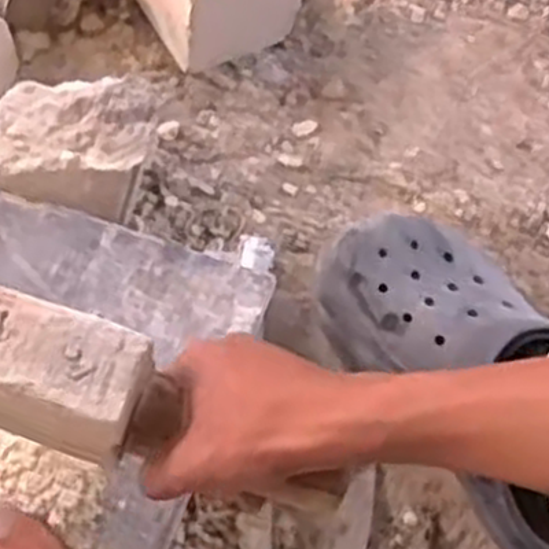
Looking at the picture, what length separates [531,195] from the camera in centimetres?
79.4

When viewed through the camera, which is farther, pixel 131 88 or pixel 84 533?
pixel 131 88

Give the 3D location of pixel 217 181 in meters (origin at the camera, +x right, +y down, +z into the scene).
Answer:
(-0.043, -0.070, 0.795)

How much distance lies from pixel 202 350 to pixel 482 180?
1.163ft

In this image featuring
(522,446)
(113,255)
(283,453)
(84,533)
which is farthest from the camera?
(113,255)

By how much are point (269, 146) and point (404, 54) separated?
0.446 ft

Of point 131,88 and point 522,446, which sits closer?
point 522,446

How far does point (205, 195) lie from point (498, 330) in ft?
0.830

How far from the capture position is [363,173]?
31.67 inches

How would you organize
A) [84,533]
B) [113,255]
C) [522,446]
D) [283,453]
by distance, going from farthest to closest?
[113,255] → [84,533] → [283,453] → [522,446]

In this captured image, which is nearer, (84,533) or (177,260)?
(84,533)

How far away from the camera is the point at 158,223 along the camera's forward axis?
775 mm

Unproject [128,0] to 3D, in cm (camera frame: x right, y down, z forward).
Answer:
(-12.0, -22.5, 86.6)

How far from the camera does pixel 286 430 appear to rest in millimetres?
476

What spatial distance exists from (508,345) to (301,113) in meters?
0.282

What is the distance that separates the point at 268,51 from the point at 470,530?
40.6 centimetres

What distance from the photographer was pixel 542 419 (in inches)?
16.52

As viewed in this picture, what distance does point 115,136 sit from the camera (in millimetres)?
696

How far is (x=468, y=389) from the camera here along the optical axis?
444 mm

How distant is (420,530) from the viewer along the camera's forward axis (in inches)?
26.85

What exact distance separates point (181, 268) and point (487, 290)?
200 mm

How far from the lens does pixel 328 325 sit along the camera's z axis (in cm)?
71.2

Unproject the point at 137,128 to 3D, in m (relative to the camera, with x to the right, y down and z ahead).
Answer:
(-0.091, -0.097, 0.701)
